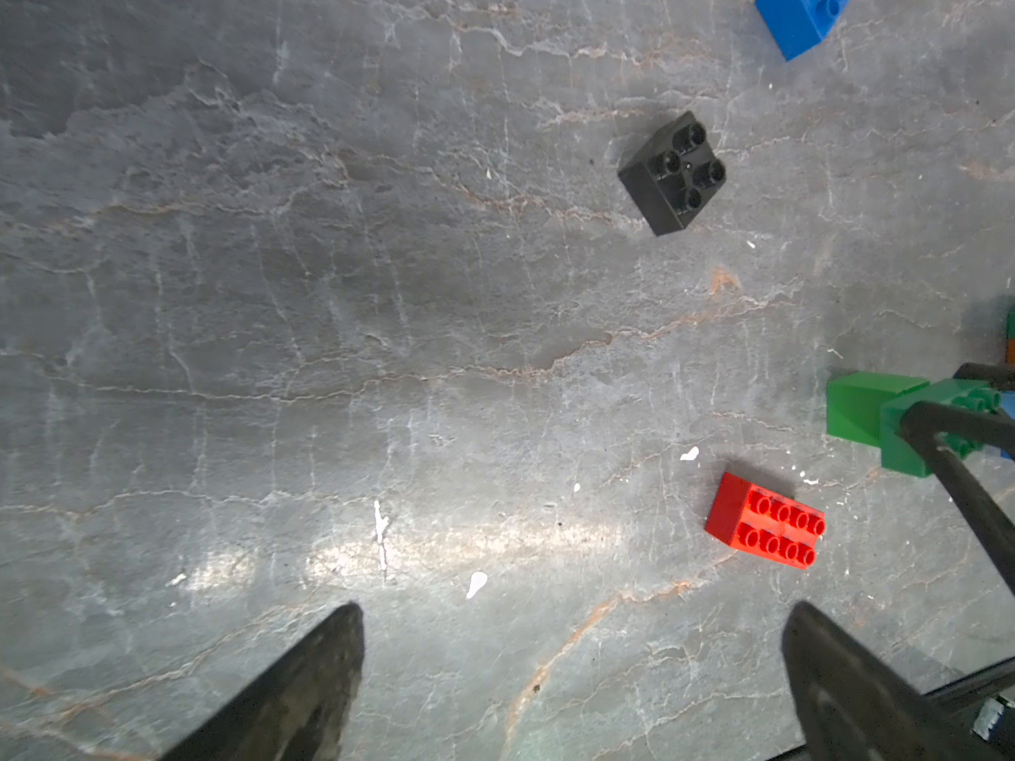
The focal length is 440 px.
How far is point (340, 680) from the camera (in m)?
0.086
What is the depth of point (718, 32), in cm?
19.9
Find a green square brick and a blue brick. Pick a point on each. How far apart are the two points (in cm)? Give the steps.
Green square brick: at (857, 394), depth ≈ 24.0 cm
Blue brick: at (801, 8), depth ≈ 19.5 cm
Gap across the image ≈ 17.3 cm
Depth gap = 24.0 - 19.5 = 4.5 cm
Distance = √(gap across the image² + depth gap²) = √(17.3² + 4.5²) = 17.9 cm
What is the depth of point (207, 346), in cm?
13.3
